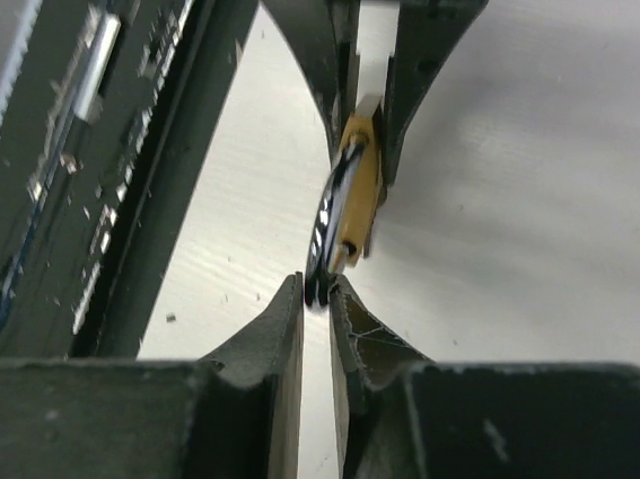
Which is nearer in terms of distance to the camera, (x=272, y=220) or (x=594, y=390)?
(x=594, y=390)

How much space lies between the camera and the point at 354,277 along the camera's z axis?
24.3cm

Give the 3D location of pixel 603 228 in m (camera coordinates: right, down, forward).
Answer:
(0.139, -0.006, 0.214)

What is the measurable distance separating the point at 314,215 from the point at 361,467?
0.621 ft

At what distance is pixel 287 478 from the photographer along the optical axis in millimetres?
86

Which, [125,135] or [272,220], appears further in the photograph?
[125,135]

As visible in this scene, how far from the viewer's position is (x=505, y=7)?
9.04 inches

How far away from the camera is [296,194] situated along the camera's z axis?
0.254 meters

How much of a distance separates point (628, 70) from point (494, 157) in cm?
7.5

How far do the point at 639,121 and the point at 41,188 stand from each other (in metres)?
0.355

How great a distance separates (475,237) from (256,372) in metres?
0.184

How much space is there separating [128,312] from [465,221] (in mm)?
225

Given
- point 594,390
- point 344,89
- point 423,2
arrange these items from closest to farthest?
point 594,390 → point 423,2 → point 344,89

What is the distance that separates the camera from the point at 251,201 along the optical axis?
0.261 m

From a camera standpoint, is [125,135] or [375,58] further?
[125,135]

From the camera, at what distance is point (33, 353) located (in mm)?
292

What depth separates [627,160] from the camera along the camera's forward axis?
212 mm

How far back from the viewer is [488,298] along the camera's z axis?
8.88 inches

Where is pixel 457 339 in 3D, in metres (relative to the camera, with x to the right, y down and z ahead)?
(0.071, 0.052, 0.229)

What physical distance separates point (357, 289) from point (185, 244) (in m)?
0.110

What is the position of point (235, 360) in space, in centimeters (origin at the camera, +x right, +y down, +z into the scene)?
(-1.5, 2.1, 7.8)

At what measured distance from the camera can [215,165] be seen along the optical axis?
26.9cm

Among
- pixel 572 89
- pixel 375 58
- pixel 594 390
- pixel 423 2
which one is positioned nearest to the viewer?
pixel 594 390
